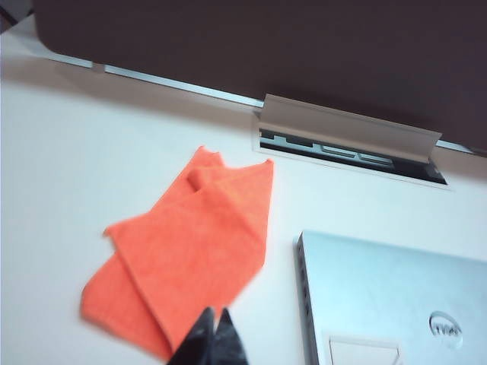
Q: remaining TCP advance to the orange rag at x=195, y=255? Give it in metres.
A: 0.243 metres.
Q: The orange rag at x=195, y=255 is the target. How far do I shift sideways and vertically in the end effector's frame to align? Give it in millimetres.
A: 56 millimetres left; 187 millimetres down.
